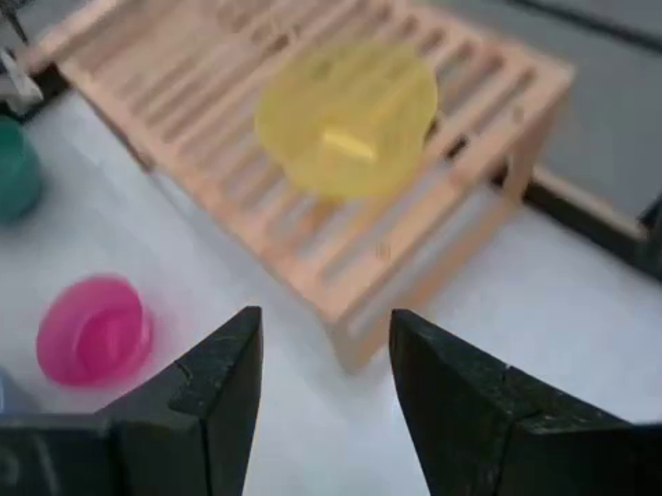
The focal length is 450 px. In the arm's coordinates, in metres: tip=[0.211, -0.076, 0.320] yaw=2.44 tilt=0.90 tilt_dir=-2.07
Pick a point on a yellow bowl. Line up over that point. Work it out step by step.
Yellow bowl: pixel (349, 113)
Where the gripper would land: (392, 454)
Gap right in the image ≈ 0.001 m
Gap up in the image ≈ 0.200 m
Image right, in the arm's axes = (cos(yaw), sin(yaw)) = (cos(2.44), sin(2.44)) = (-0.764, 0.645)
Image up, in the arm's axes = (-sin(yaw), cos(yaw)) = (-0.645, -0.764)
Move = gap right × image right + gap up × image up = 0.001 × (-0.764, 0.645) + 0.200 × (-0.645, -0.764) = (-0.130, -0.152) m
Target = tip + move = (0.211, -0.076) + (-0.130, -0.152) = (0.081, -0.228) m
Length of the move = √((-0.130)² + (-0.152)²) = 0.200 m
Already lined up (within 0.02 m)? 0.200 ≥ 0.02, so no
